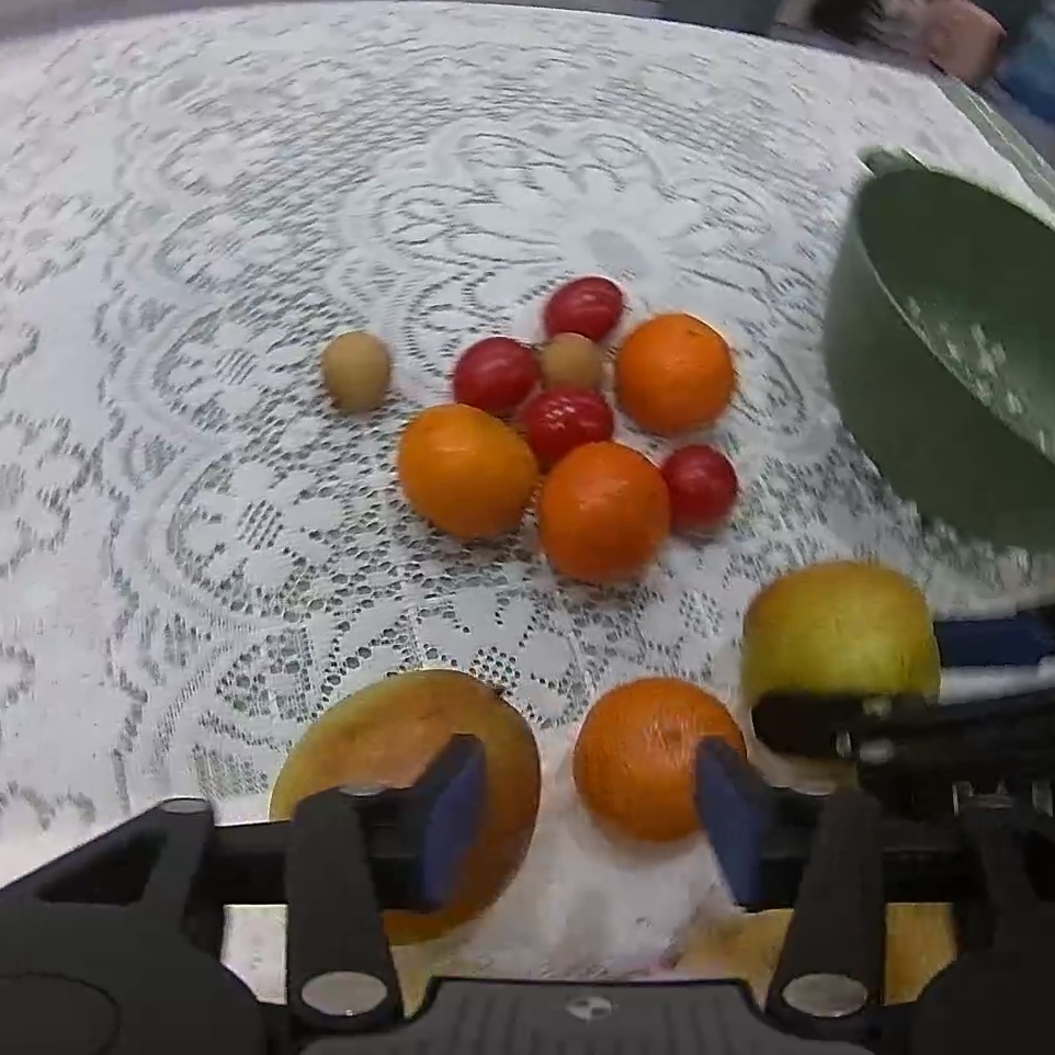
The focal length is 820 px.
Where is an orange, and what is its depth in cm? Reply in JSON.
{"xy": [641, 737], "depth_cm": 21.1}
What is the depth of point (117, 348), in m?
0.27
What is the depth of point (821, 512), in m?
0.31
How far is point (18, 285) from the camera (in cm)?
27.1
